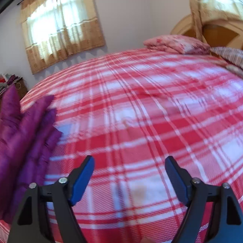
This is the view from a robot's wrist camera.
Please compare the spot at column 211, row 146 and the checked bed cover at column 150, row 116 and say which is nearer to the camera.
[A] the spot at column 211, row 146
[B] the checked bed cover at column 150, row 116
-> A
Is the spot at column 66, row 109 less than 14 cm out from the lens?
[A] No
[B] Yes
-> A
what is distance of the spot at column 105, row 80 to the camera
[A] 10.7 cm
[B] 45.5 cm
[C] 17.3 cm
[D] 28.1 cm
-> B
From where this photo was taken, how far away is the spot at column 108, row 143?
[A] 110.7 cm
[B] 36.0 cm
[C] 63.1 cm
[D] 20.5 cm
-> D
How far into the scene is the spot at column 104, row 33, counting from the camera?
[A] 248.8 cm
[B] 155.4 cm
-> B
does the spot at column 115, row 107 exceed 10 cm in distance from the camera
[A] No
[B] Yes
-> B
